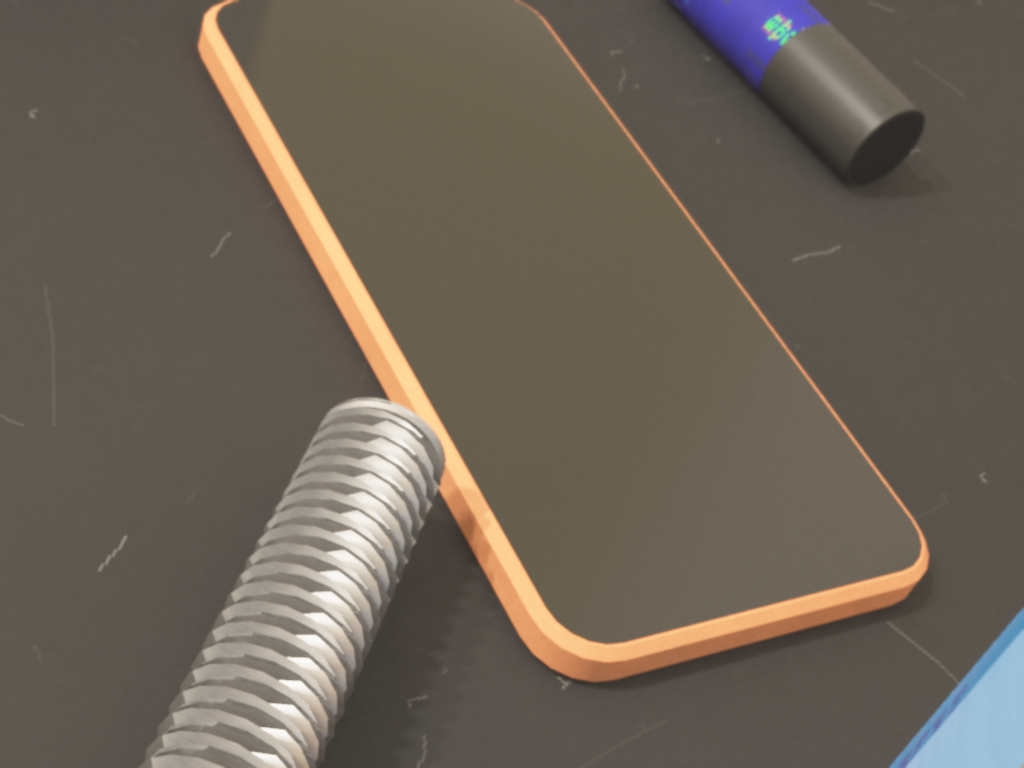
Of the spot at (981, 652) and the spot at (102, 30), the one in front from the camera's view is the spot at (981, 652).
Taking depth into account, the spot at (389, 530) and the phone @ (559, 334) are 0.070 m apart.
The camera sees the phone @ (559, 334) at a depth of 0.292 m.
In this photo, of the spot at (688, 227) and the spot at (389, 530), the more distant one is the spot at (688, 227).
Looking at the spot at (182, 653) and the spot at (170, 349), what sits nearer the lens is the spot at (182, 653).
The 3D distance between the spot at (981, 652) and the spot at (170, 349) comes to 0.141 m.
